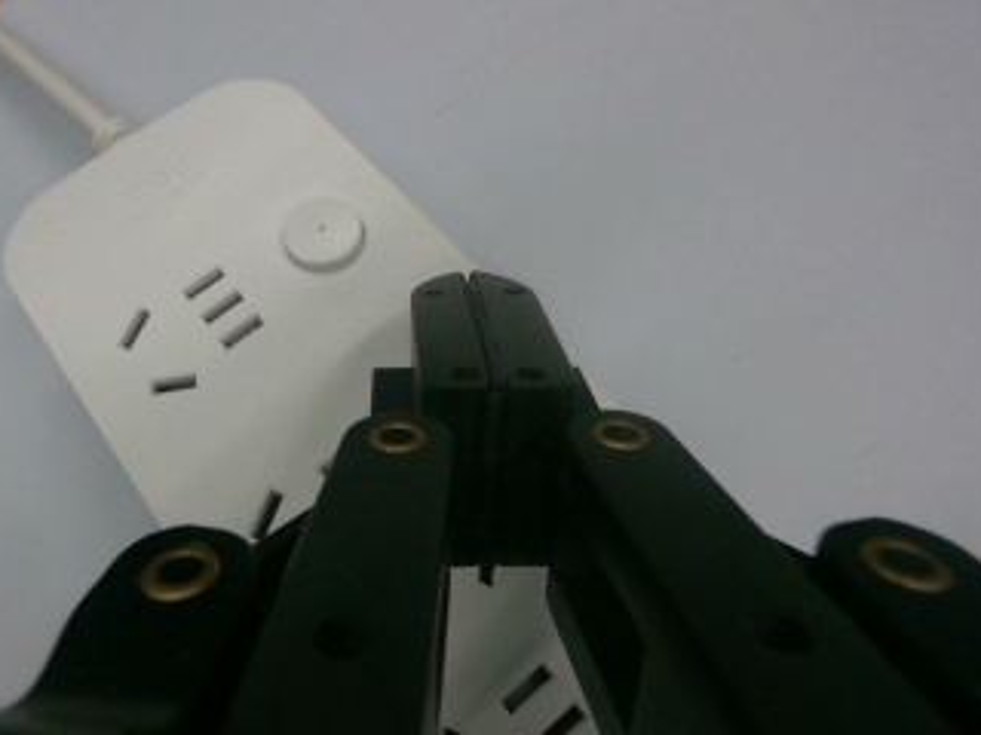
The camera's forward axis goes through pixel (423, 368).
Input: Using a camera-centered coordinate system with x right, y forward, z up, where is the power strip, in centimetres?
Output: (-3.6, 12.1, 2.0)
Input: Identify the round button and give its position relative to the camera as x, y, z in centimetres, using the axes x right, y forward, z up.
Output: (-1.9, 12.0, 2.5)
